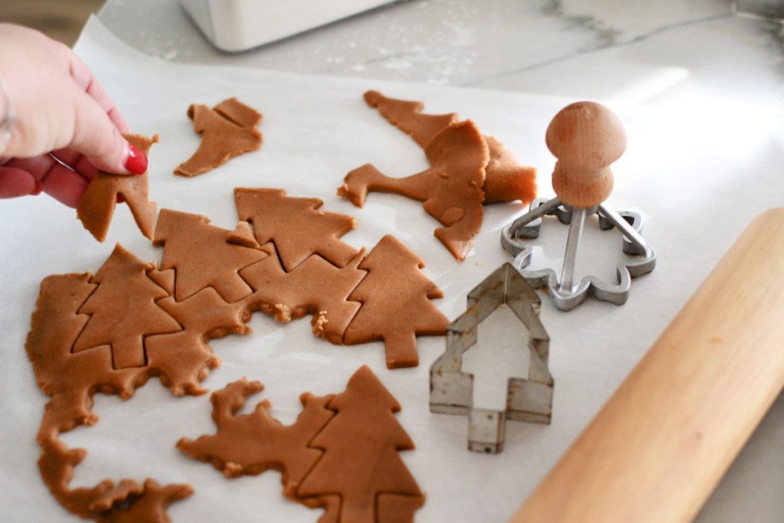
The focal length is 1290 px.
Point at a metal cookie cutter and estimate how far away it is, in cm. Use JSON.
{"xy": [578, 201], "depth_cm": 58.5}
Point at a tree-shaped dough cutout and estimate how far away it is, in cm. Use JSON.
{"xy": [395, 302], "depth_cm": 62.2}
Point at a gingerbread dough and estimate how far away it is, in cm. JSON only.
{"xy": [430, 125], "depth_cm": 73.7}
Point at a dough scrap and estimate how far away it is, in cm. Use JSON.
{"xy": [259, 436], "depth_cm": 56.8}
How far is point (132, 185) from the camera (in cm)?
62.3
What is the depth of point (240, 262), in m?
0.647
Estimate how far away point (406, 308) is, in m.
0.619
